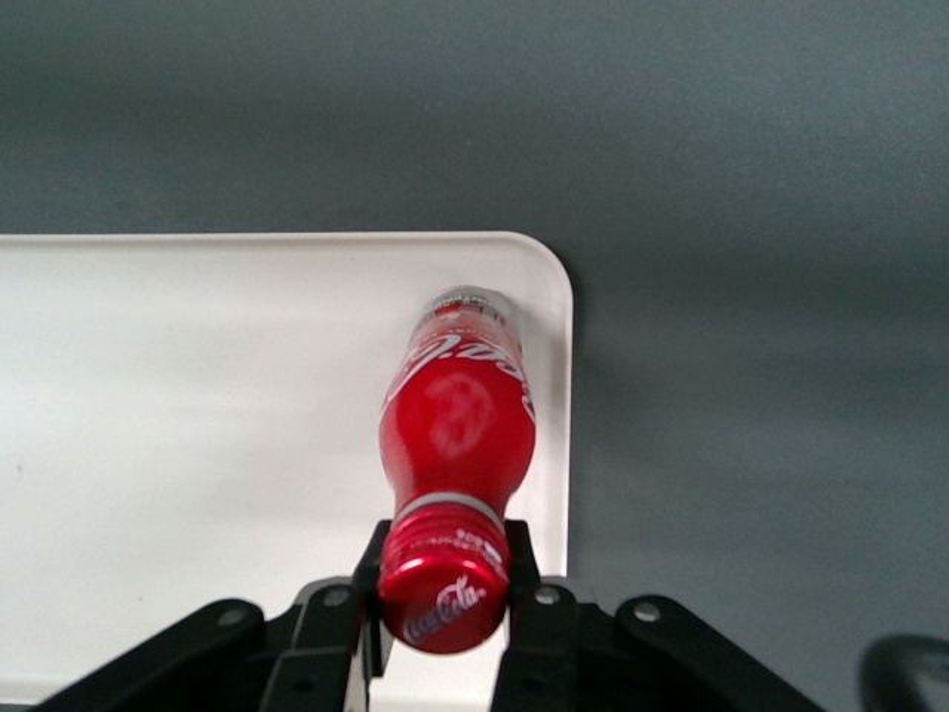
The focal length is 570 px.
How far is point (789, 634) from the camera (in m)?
0.31
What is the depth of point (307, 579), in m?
0.32
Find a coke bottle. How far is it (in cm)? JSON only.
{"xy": [455, 422], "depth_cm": 15.5}
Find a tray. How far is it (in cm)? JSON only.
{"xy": [208, 371], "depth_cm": 30.7}
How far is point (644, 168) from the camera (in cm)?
28.3
